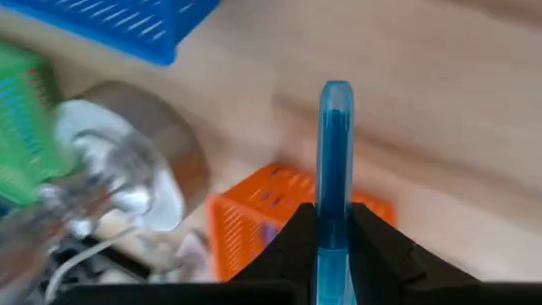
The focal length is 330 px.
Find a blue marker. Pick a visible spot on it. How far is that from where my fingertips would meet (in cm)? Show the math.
Where the fingertips would meet: pixel (334, 221), depth ≈ 11.0 cm
Blue marker: pixel (336, 297), depth ≈ 10.1 cm
Forward = object depth - fingertip depth = 10.1 - 11.0 = -0.9 cm
Right of the fingertips ≈ 0.0 cm
Down from the fingertips ≈ 2.2 cm
Straight-line distance = √(forward² + right² + down²) = √((-0.9)² + 0.0² + 2.2²) = 2.4 cm
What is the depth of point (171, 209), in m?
0.247
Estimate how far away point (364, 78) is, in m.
0.163
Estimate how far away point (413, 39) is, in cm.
14.4
